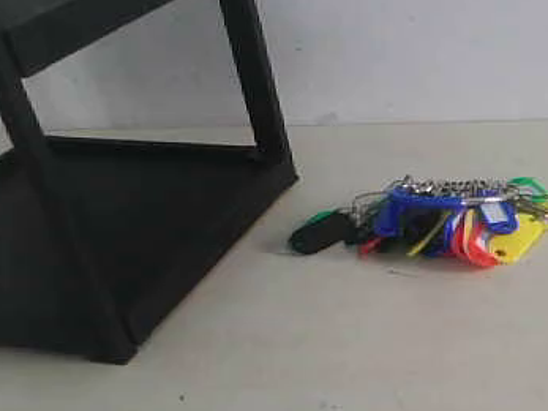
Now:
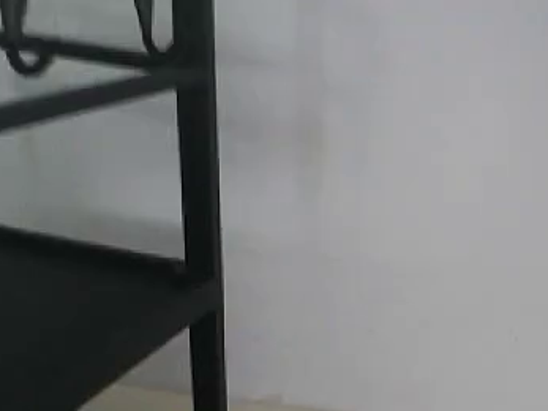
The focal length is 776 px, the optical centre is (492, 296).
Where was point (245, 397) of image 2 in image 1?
[301, 120]
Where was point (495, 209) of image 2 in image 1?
out of view
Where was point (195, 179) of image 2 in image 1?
out of view
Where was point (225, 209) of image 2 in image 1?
out of view
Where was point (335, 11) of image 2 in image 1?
out of view
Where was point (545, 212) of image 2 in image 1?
out of view
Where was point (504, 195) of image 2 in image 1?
out of view
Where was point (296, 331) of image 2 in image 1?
[336, 32]
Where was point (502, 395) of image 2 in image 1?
out of view
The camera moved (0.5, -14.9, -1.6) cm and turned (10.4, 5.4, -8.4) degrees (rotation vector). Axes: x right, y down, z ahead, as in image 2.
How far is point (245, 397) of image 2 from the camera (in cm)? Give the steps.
Same point in image 1: (301, 120)
Lens distortion: small
Without the rotation = (301, 120) rotated by (-10.4, -5.4, 8.4) degrees = (246, 230)
Shift in y = 230 - 397 = -167 px
Pixels from centre = 230 - 296 = -66 px
Depth = (focal length * move down - pixels from centre * move ahead) / shift = (776 * (-14.9) - (-66) * (-1.6)) / (-167) = (-11562.4 - 105.6) / (-167) = -11668 / (-167) = 69.9 cm
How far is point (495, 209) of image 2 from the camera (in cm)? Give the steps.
Same point in image 1: out of view, so can't triangulate
Depth: about 60.7 cm
